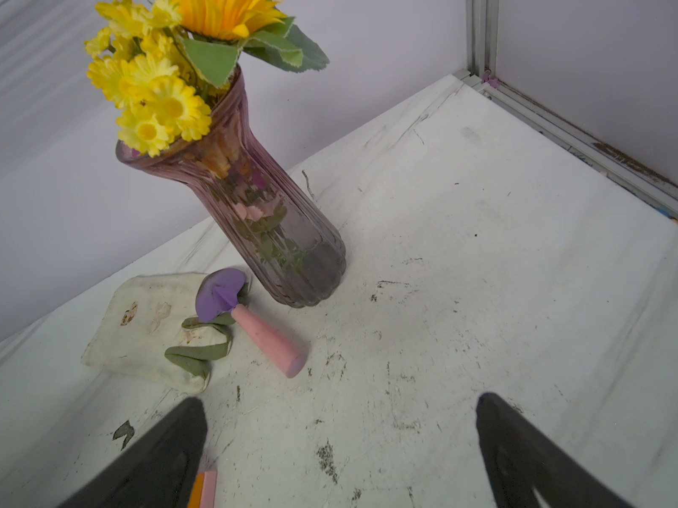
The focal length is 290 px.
From where this photo was taken, how far away is the pink handle at (243,312)?
a. 6.1 inches b. 12.6 inches c. 26.2 inches
b. 12.6 inches
From where this photo was taken, how far away is the surface at (415,162)?
a. 30.3 inches b. 7.4 inches c. 15.0 inches d. 3.7 inches
c. 15.0 inches
From where this photo was taken, how far away is the surface at (419,192)?
a. 59.0 inches b. 13.9 inches c. 28.7 inches d. 121.5 inches
b. 13.9 inches
From where this photo was taken, how far away is the surface at (312,346)?
a. 12.0 inches b. 21.7 inches
a. 12.0 inches
From where this photo was taken, how far away is the surface at (290,311)?
a. 28.1 inches b. 13.2 inches c. 2.9 inches d. 6.2 inches
b. 13.2 inches
